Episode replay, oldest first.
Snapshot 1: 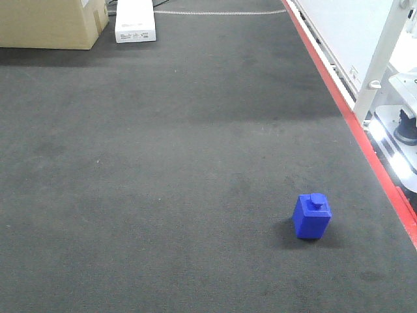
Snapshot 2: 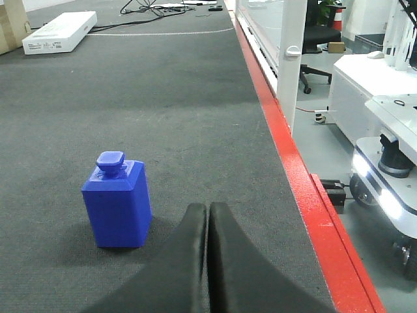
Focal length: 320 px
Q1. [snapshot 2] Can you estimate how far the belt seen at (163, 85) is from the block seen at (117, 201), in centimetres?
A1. approx. 48.6 cm

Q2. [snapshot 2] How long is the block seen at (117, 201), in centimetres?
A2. approx. 9.1 cm

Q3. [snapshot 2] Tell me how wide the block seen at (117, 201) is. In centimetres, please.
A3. approx. 5.9 cm

